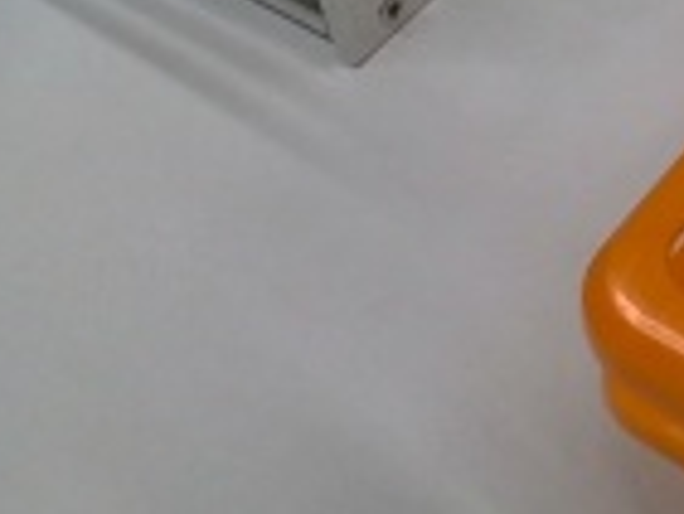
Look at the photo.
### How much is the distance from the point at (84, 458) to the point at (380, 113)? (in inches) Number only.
4

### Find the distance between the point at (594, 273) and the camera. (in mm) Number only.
161

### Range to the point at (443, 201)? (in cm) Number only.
24

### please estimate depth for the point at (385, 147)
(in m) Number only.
0.25

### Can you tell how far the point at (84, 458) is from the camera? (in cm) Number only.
22

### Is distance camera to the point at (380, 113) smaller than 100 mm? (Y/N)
N

